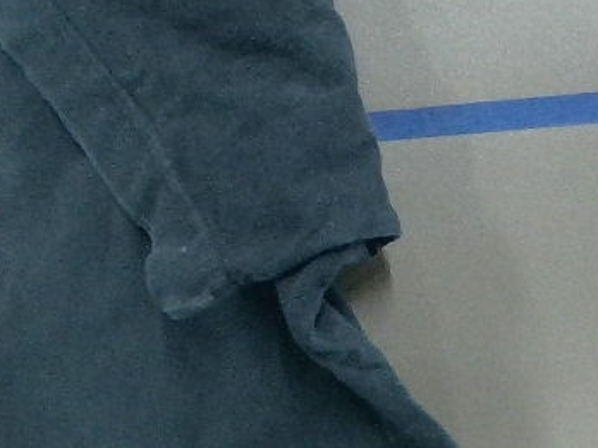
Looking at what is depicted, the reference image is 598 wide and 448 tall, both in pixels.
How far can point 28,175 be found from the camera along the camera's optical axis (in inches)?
10.79

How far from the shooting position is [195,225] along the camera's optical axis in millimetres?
236

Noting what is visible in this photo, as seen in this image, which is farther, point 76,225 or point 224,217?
point 76,225

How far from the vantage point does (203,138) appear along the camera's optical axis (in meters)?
0.24

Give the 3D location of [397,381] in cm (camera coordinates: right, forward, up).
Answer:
(2.8, 22.8, -4.5)

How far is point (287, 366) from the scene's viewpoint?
25.8 centimetres

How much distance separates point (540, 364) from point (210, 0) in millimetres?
154

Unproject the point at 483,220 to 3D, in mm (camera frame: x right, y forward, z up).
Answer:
(60, 255, 1)

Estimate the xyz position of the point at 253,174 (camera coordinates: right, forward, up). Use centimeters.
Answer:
(-1.3, 23.4, 1.5)

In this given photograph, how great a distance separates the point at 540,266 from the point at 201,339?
11.2 centimetres

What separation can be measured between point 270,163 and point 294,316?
45 mm

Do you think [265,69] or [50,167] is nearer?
[265,69]

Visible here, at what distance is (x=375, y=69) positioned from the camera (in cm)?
25.9

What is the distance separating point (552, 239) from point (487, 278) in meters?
0.02

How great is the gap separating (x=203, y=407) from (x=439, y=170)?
109mm

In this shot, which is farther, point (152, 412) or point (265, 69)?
point (152, 412)

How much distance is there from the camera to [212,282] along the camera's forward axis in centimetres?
23.0

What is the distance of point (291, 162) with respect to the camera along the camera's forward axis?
0.23 metres

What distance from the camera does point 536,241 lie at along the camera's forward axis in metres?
0.25

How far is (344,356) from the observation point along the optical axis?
0.741ft

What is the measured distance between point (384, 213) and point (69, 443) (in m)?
0.13
